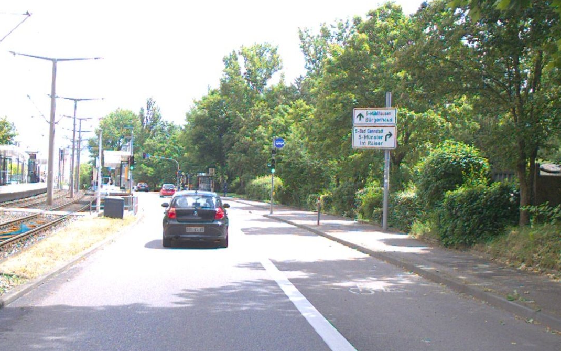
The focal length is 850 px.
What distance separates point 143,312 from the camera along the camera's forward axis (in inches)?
406

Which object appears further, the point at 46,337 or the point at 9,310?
the point at 9,310

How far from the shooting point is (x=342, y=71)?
32.8 meters

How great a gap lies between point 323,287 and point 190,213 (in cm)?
794

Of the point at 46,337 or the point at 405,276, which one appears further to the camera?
the point at 405,276

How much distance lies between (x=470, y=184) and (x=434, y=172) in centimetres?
95

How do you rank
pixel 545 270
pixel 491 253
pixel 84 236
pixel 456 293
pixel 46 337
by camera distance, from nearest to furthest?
pixel 46 337 < pixel 456 293 < pixel 545 270 < pixel 491 253 < pixel 84 236

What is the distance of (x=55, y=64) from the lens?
189ft

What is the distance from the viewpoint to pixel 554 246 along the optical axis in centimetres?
1619

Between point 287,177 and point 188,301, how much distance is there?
49.3 m

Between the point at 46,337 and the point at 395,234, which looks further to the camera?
the point at 395,234

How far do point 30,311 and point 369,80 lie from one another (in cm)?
2380

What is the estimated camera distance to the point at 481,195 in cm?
2020

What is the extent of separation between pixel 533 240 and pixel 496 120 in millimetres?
3168

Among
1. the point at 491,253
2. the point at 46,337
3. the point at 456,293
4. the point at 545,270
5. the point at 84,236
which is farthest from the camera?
the point at 84,236

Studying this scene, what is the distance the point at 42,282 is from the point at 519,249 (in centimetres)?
952

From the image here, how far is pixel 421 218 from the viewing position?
2800cm

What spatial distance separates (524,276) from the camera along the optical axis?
47.3 ft

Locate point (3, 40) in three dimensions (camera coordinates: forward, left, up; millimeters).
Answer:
(28274, 9413, 4374)

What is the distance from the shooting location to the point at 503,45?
13.9 m

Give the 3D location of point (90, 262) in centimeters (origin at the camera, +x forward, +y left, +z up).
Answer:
(1714, 390, -169)

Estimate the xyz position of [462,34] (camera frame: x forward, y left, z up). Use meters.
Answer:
(17.61, -3.70, 2.72)

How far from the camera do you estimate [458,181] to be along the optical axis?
899 inches
